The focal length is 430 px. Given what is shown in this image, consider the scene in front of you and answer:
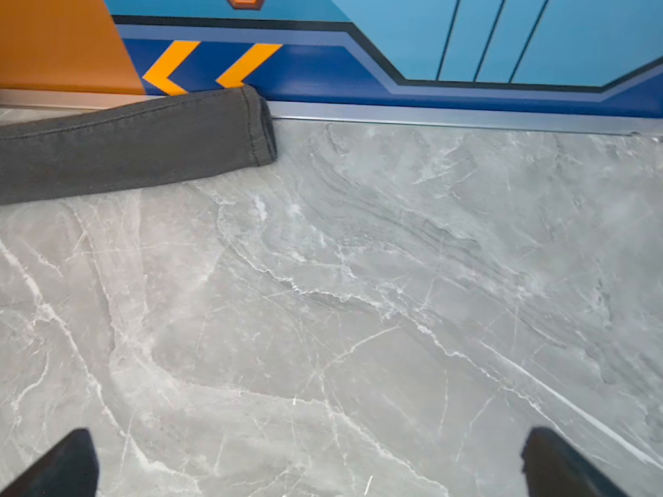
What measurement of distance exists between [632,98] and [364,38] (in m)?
0.28

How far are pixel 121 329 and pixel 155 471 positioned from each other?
0.10m

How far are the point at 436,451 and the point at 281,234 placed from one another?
195 millimetres

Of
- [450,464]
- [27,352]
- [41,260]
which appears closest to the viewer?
[450,464]

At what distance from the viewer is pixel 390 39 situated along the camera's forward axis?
395mm

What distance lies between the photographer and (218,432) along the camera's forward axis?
12.55 inches

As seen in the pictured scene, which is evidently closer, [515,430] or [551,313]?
[515,430]

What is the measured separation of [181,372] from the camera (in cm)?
33.4

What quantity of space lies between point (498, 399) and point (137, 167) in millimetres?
357

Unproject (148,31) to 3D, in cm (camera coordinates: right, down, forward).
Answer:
(-18.0, -20.1, 39.7)

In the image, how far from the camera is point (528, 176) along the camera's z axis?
16.08 inches

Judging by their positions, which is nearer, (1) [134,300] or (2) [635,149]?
(1) [134,300]

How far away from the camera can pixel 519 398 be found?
0.33m

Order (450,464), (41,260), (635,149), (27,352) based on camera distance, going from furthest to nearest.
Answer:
(635,149) → (41,260) → (27,352) → (450,464)

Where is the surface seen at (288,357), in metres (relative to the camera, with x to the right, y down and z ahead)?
(-0.034, 0.077, 0.340)

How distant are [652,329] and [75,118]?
53.1cm

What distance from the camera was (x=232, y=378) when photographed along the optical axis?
0.33 m

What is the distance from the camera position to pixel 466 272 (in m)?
0.37

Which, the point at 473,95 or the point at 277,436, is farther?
the point at 473,95

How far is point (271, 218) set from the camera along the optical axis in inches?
15.21

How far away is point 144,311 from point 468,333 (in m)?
0.26

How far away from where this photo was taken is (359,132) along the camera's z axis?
0.43 meters

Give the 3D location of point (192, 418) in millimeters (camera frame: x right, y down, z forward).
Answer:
(-102, 114, 322)
